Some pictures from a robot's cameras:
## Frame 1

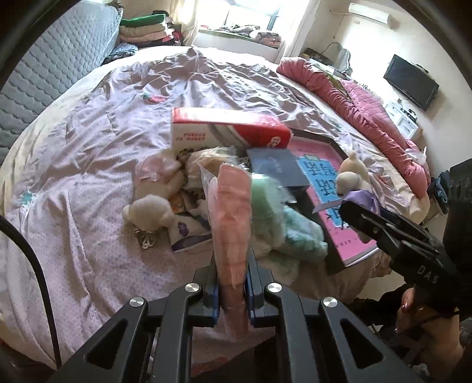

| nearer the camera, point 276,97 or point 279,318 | point 279,318 |
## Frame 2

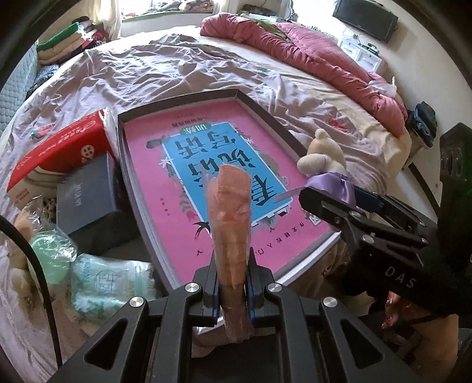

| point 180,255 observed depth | 16.8cm |
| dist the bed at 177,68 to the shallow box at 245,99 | 30.6cm |
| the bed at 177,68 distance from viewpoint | 40.4cm |
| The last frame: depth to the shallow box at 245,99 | 29.3cm |
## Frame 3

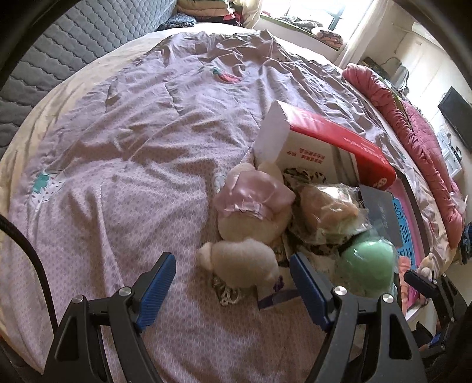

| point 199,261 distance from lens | 12.6cm |
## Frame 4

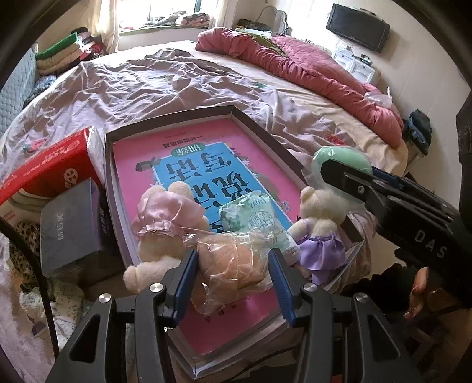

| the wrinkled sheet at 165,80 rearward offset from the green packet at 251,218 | 26.1cm |
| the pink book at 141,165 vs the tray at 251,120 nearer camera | the pink book |
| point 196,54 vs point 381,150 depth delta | 31.8cm |
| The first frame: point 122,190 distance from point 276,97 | 62.6cm |
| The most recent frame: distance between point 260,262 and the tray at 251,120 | 24.2cm |
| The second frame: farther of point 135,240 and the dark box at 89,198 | point 135,240 |
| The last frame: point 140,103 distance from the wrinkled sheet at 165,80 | 18.5cm |
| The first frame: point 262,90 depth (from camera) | 60.9cm |
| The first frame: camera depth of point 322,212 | 28.0cm |
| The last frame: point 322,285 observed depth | 15.0cm |
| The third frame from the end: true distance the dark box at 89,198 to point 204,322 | 14.6cm |
